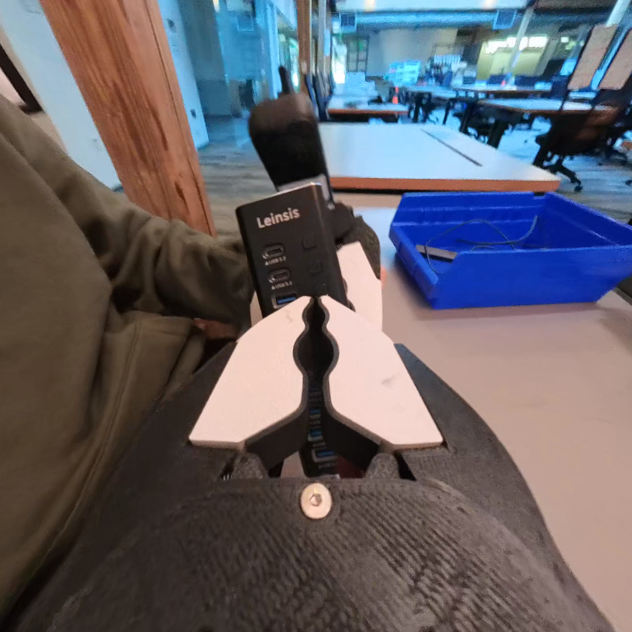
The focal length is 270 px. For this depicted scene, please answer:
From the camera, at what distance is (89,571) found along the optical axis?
44mm

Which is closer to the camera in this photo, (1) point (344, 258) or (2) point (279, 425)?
(2) point (279, 425)

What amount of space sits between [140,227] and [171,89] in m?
0.641

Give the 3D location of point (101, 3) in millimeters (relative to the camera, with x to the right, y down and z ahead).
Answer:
(-430, -629, 533)

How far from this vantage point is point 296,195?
0.129 meters

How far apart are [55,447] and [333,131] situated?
5.493 ft

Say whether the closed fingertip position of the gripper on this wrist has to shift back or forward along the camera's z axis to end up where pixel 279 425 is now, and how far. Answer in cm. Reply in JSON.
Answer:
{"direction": "back", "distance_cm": 7.7}

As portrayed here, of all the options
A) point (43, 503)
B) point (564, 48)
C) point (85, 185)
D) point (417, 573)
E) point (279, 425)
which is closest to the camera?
point (417, 573)

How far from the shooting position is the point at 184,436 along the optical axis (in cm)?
6.5

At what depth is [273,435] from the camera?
67 mm

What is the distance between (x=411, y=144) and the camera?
1139 millimetres

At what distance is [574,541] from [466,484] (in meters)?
0.254

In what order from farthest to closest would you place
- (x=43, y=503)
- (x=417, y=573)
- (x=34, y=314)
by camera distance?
1. (x=34, y=314)
2. (x=43, y=503)
3. (x=417, y=573)

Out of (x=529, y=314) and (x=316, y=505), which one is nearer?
(x=316, y=505)

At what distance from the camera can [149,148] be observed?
2.295ft

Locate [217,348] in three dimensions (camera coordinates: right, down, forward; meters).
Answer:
(-0.135, 0.045, 0.362)

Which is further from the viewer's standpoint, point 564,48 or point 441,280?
point 564,48

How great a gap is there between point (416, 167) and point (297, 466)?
0.929 metres

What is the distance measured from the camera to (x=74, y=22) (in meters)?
0.552

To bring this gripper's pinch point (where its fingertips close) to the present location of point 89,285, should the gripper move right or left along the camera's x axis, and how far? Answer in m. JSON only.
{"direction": "left", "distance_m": 0.224}

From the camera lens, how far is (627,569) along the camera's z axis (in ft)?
0.616

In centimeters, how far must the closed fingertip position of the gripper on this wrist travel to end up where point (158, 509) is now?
10.8

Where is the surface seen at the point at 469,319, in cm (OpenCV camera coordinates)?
(22.2, 0.5, 38.2)

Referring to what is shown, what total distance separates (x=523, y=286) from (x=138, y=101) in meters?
0.896

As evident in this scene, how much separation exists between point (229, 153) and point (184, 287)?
16.365 ft

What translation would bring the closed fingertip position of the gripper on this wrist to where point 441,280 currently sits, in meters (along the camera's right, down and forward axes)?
(0.165, -0.039, 0.204)

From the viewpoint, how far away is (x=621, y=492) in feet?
0.731
